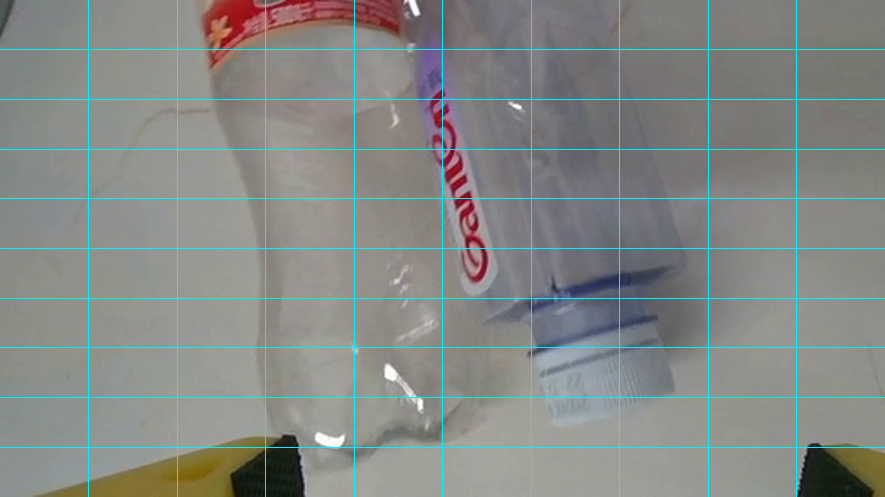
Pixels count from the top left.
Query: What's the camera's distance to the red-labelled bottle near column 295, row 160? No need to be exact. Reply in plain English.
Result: 198mm or so.
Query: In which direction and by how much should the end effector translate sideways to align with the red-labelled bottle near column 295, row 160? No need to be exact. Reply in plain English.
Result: It comes to 74mm to the left.
